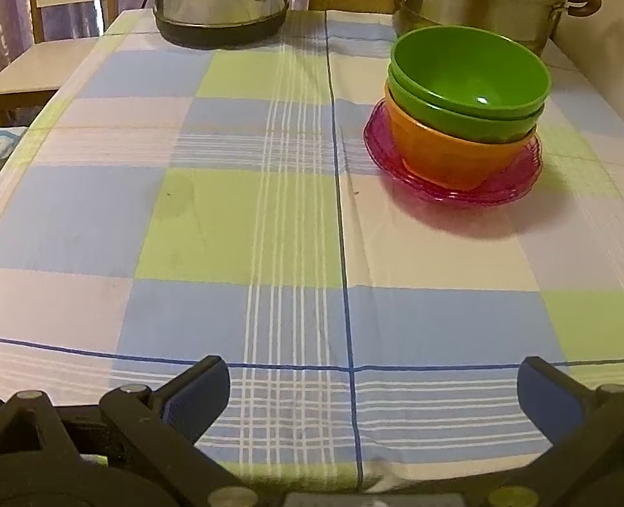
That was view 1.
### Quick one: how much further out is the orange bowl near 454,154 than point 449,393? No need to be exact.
6 cm

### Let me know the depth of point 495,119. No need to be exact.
35 cm

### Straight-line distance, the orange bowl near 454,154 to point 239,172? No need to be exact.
22 cm

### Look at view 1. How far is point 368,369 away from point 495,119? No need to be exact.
22 cm

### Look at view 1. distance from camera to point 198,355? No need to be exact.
34 cm

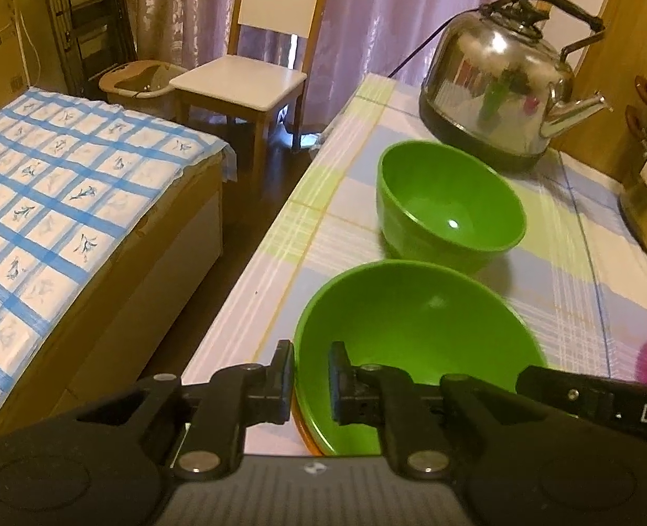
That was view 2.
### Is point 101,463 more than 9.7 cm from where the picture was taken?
no

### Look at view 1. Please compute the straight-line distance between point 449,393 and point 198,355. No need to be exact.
18 cm

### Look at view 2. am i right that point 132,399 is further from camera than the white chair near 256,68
no

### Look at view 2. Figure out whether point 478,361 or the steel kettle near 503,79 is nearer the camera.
point 478,361

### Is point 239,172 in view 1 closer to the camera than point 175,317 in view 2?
yes

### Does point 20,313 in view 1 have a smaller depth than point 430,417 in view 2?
no

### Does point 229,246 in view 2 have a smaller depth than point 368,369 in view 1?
no

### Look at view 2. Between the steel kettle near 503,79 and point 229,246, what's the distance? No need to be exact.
106 cm

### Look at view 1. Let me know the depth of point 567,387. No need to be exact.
10 cm

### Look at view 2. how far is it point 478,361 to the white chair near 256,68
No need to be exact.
147 cm

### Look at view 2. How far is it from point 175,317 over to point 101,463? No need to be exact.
109 cm

